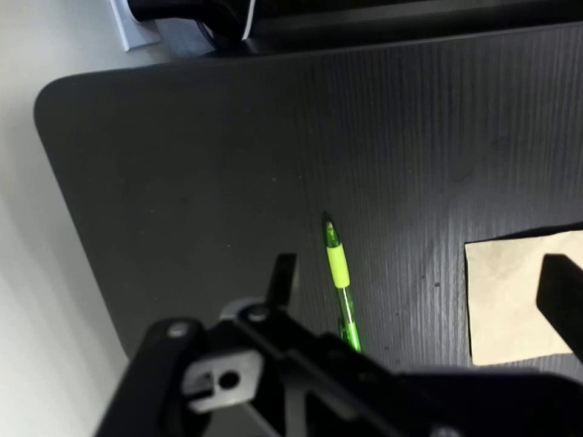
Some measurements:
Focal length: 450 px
For point column 507, row 320 and point column 520, row 48, which is farther from the camera?
Answer:
point column 507, row 320
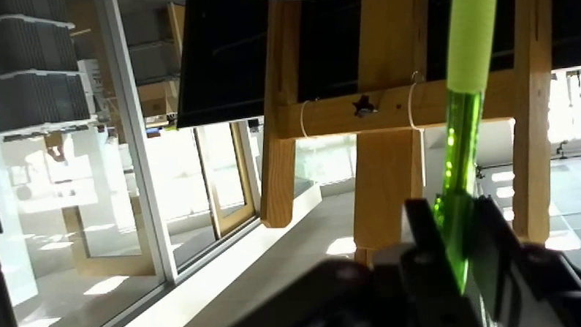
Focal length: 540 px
For point column 138, row 6 and point column 286, row 135, which is farther from the camera?
Answer:
point column 138, row 6
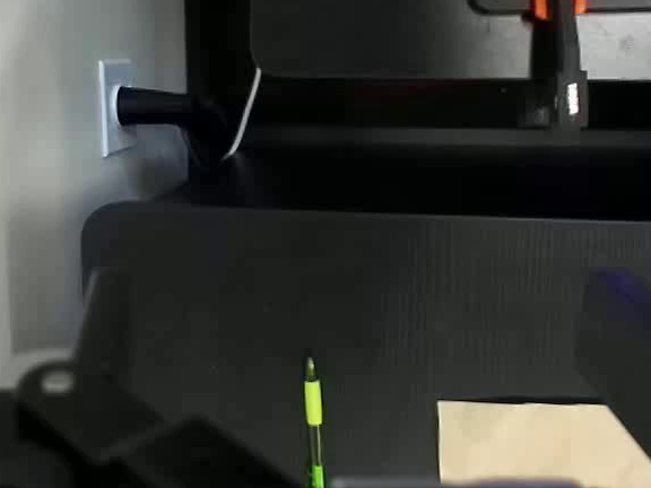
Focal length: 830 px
For point column 381, row 337 and point column 163, row 98, which is farther from the camera?
Answer:
point column 163, row 98
